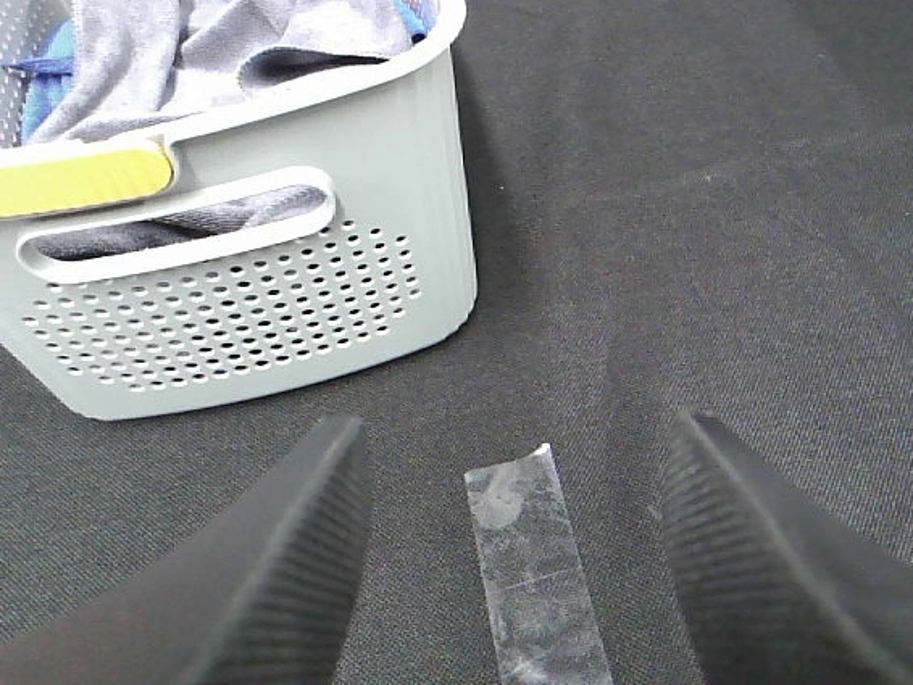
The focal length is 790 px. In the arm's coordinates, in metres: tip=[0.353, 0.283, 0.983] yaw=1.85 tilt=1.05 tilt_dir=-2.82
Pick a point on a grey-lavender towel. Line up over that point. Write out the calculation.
Grey-lavender towel: pixel (244, 33)
Going straight down, the gripper lands: below the image
Offset right in the image: about -0.173 m
Offset up in the image: about 0.369 m
Image right, in the arm's axes = (cos(yaw), sin(yaw)) = (cos(1.85), sin(1.85)) = (-0.276, 0.961)
Image up, in the arm's axes = (-sin(yaw), cos(yaw)) = (-0.961, -0.276)
Move = offset right * image right + offset up * image up = -0.173 * (-0.276, 0.961) + 0.369 * (-0.961, -0.276) = (-0.307, -0.268) m
New position = tip + move = (0.353, 0.283) + (-0.307, -0.268) = (0.046, 0.015) m
Distance to move = sqrt((-0.307)^2 + (-0.268)^2) = 0.408 m
Lined up to begin with (within 0.02 m)? 0.408 >= 0.02, so no
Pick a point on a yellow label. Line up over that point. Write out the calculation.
Yellow label: pixel (81, 182)
Going straight down, the gripper lands: below the image
Offset right in the image: about -0.153 m
Offset up in the image: about 0.146 m
Image right, in the arm's axes = (cos(yaw), sin(yaw)) = (cos(1.85), sin(1.85)) = (-0.276, 0.961)
Image up, in the arm's axes = (-sin(yaw), cos(yaw)) = (-0.961, -0.276)
Move = offset right * image right + offset up * image up = -0.153 * (-0.276, 0.961) + 0.146 * (-0.961, -0.276) = (-0.098, -0.187) m
New position = tip + move = (0.353, 0.283) + (-0.098, -0.187) = (0.255, 0.096) m
Distance to move = sqrt((-0.098)^2 + (-0.187)^2) = 0.211 m
Lined up to begin with (within 0.02 m)? 0.211 >= 0.02, so no
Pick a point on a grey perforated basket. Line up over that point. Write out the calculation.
Grey perforated basket: pixel (244, 316)
Going straight down, the gripper lands: below the image
Offset right in the image: about -0.132 m
Offset up in the image: about 0.162 m
Image right, in the arm's axes = (cos(yaw), sin(yaw)) = (cos(1.85), sin(1.85)) = (-0.276, 0.961)
Image up, in the arm's axes = (-sin(yaw), cos(yaw)) = (-0.961, -0.276)
Move = offset right * image right + offset up * image up = -0.132 * (-0.276, 0.961) + 0.162 * (-0.961, -0.276) = (-0.119, -0.172) m
New position = tip + move = (0.353, 0.283) + (-0.119, -0.172) = (0.234, 0.111) m
Distance to move = sqrt((-0.119)^2 + (-0.172)^2) = 0.209 m
Lined up to begin with (within 0.02 m)? 0.209 >= 0.02, so no
